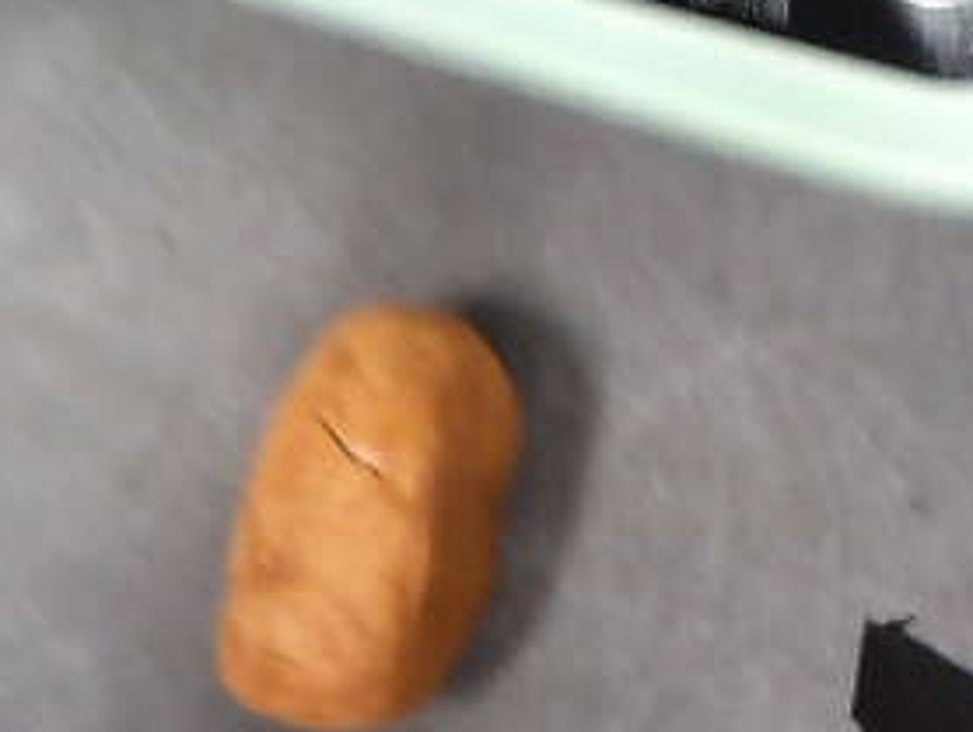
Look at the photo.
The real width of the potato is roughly 5.5cm.
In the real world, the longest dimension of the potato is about 8.8cm.
